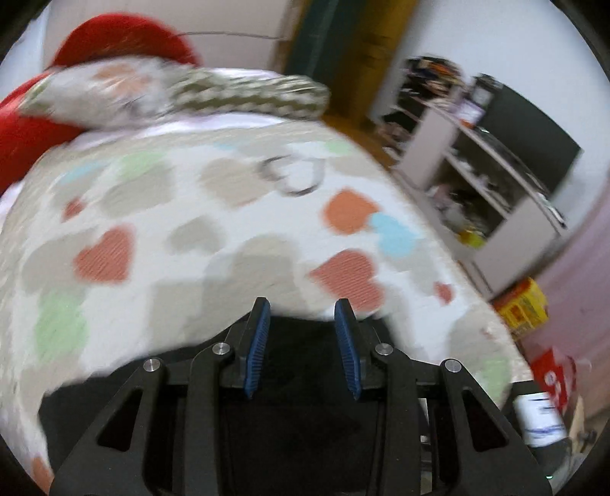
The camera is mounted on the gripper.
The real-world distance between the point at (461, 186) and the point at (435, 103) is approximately 2.3 feet.
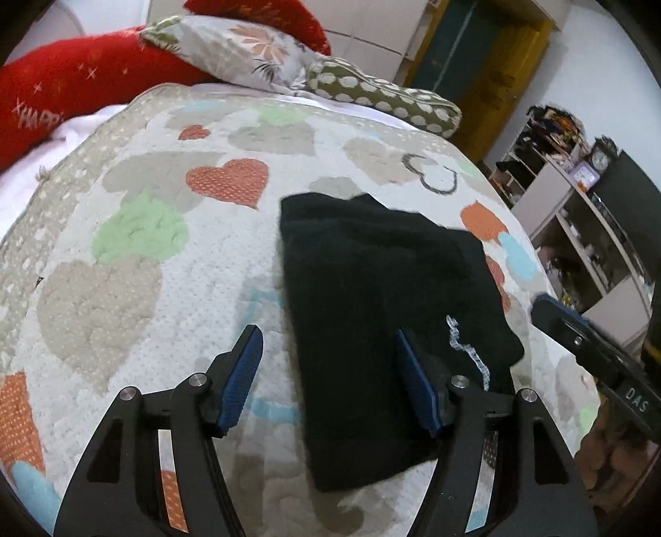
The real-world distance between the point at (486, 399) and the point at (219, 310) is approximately 0.5 feet.
